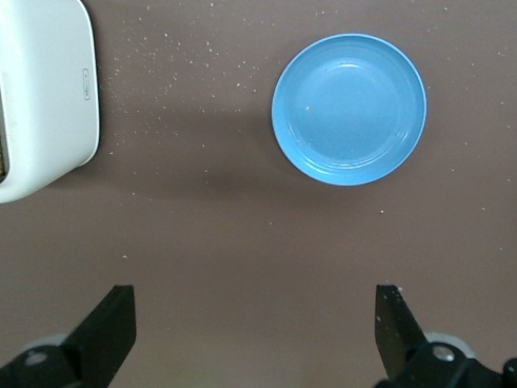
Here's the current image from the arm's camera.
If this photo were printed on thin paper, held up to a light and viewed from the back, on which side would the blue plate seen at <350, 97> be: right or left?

left

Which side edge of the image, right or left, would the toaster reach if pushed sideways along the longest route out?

right

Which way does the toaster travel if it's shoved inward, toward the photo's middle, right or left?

right

